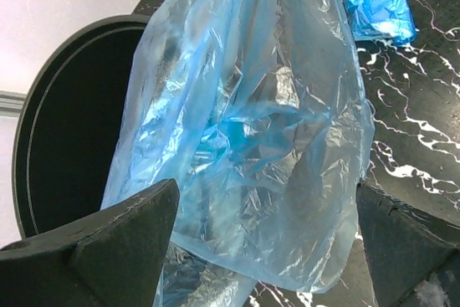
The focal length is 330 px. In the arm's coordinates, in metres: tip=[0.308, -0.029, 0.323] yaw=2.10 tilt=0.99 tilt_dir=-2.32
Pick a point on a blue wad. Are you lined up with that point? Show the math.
Blue wad: at (376, 2)
Spot straight below the gripper: (360, 175)
Gap right in the picture ≈ 0.027 m
Gap up in the picture ≈ 0.215 m
Picture right, in the arm's axes = (cos(yaw), sin(yaw)) = (cos(2.10), sin(2.10)) = (-0.505, 0.863)
Picture up, in the arm's axes = (-sin(yaw), cos(yaw)) = (-0.863, -0.505)
Move = gap right × picture right + gap up × picture up = 0.027 × (-0.505, 0.863) + 0.215 × (-0.863, -0.505) = (-0.199, -0.085) m
Target = tip + move = (0.308, -0.029) + (-0.199, -0.085) = (0.109, -0.114) m
Distance to move = √((-0.199)² + (-0.085)²) = 0.216 m
Lined up (within 0.02 m)? 0.216 ≥ 0.02, so no
